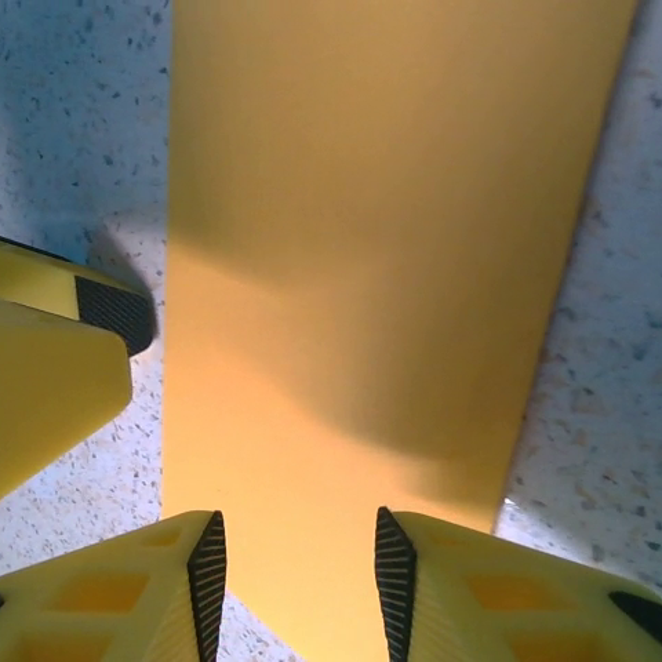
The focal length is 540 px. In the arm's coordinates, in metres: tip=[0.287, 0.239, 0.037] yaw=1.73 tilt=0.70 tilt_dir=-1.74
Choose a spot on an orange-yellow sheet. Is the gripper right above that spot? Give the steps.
Orange-yellow sheet: pixel (378, 171)
Spot straight below the gripper: (387, 470)
Gap right in the picture ~ -0.003 m
Gap up in the picture ~ 0.061 m
Picture right, in the arm's axes = (cos(yaw), sin(yaw)) = (cos(1.73), sin(1.73)) = (-0.159, 0.987)
Picture up, in the arm's axes = (-sin(yaw), cos(yaw)) = (-0.987, -0.159)
Move = gap right * picture right + gap up * picture up = -0.003 * (-0.159, 0.987) + 0.061 * (-0.987, -0.159) = (-0.060, -0.013) m
Goal = tip + move = (0.287, 0.239) + (-0.060, -0.013) = (0.227, 0.226) m
Distance to move = sqrt((-0.060)**2 + (-0.013)**2) = 0.061 m
Lined up (within 0.02 m)? 0.061 >= 0.02, so no
